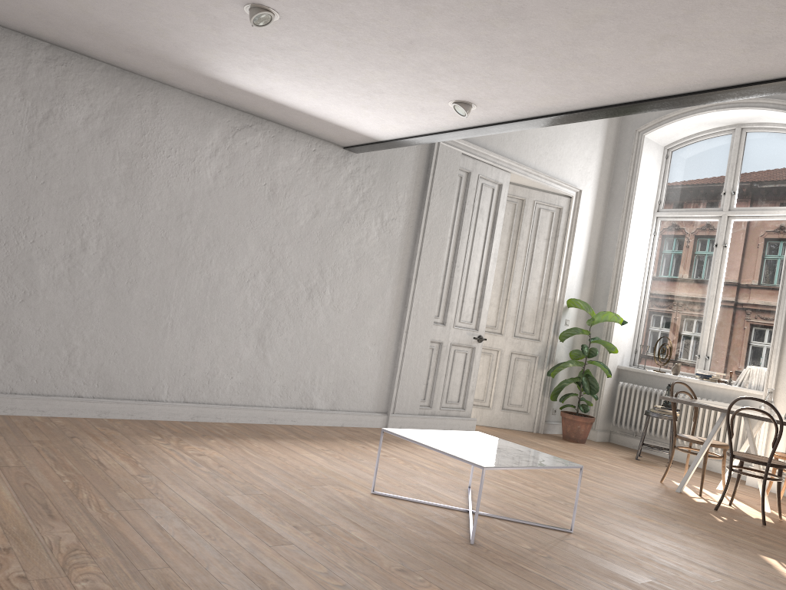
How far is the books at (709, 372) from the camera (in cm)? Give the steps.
Opposite edges: (695, 372), (726, 373)
Actual size: about 34.7 cm
Size in the image = sqrt((726 - 695)^2 + (373 - 372)^2) = 31 px
Focal length: about 680 px
Depth = focal length * actual size / size in the image = 680 * 34.7 / 31 = 761.2 cm
